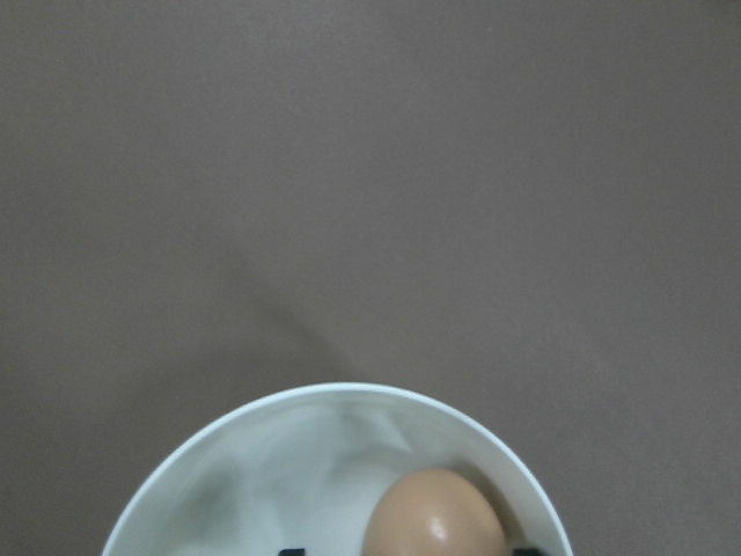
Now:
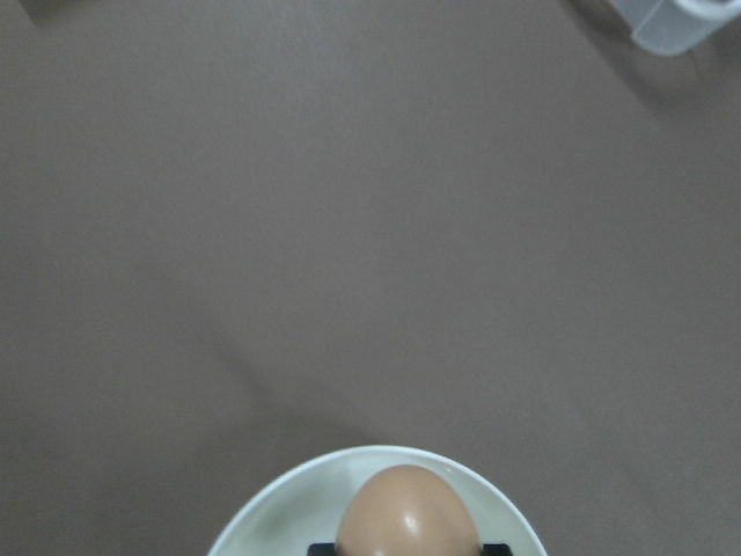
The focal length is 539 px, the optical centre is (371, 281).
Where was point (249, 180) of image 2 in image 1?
[198, 61]
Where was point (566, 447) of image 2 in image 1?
[583, 390]
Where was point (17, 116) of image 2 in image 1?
out of view
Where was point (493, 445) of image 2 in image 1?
[495, 387]
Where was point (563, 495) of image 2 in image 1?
[577, 446]
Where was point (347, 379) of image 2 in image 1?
[319, 306]
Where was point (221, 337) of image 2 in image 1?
[164, 254]
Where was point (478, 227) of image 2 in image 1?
[482, 124]
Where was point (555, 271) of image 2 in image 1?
[575, 180]
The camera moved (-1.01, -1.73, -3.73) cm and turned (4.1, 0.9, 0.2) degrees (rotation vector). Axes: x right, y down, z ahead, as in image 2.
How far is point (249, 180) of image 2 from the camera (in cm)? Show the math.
Same point in image 1: (198, 61)
Lens distortion: small
Corrected for the turn = (198, 61) rotated by (-4.1, -0.9, -0.2) degrees = (193, 104)
Disparity in y = 104 − 180 = -76 px
Pixels from centre = 104 − 281 = -177 px
Depth = (focal length × move down − pixels from centre × move ahead) / disparity = (539 × (-1.73) − (-177) × (-3.73)) / (-76) = (-932.47 − 660.21) / (-76) = -1592.68 / (-76) = 21.0 cm
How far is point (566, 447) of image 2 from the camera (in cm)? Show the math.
Same point in image 1: (583, 390)
Lens distortion: small
Corrected for the turn = (583, 390) rotated by (-4.1, -0.9, -0.2) degrees = (577, 429)
Disparity in y = 429 − 447 = -18 px
Pixels from centre = 429 − 281 = 148 px
Depth = (focal length × move down − pixels from centre × move ahead) / disparity = (539 × (-1.73) − 148 × (-3.73)) / (-18) = (-932.47 − (-552.04)) / (-18) = -380.43 / (-18) = 21.1 cm
